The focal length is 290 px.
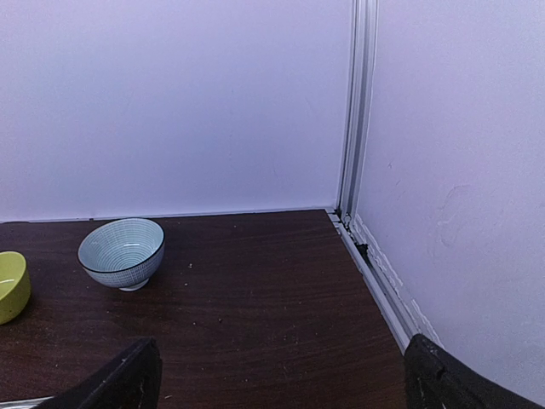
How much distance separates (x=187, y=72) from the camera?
0.399 meters

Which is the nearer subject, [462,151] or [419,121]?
[462,151]

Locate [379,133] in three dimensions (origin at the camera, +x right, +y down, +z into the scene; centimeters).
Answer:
(15.8, -10.7, 41.7)

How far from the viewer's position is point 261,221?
468 mm

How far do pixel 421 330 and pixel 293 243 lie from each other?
0.710 feet

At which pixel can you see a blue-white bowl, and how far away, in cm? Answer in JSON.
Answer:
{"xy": [121, 252], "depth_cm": 33.7}

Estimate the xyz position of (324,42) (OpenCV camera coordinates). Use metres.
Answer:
(0.076, -0.254, 0.405)

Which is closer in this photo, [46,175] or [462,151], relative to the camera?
[462,151]

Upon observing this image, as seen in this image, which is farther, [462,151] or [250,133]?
[250,133]

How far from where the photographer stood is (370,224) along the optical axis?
468 mm

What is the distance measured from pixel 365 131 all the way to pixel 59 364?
1.732 ft

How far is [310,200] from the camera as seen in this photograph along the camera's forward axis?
1.738 feet

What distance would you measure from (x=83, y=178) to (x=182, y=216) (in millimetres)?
202

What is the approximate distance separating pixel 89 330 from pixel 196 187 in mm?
296

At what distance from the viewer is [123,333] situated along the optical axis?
0.257 metres

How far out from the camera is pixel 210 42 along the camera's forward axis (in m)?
0.384

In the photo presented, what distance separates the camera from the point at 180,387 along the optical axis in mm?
212

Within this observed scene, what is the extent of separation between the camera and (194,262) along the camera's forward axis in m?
0.372
